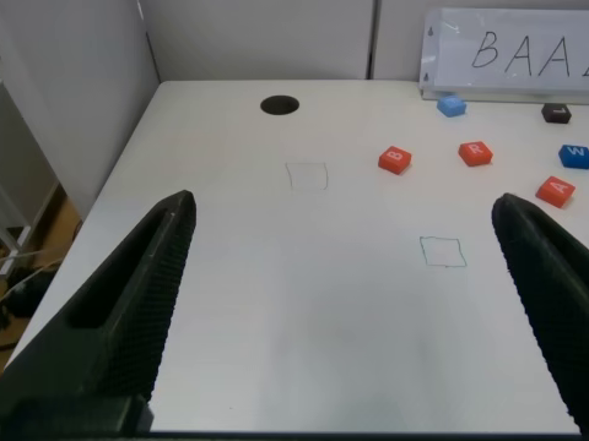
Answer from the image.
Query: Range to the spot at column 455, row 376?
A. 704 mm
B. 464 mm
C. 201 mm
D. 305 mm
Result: D
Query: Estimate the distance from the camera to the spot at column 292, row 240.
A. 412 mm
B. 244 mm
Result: A
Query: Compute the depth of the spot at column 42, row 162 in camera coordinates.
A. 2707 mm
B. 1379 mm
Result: B
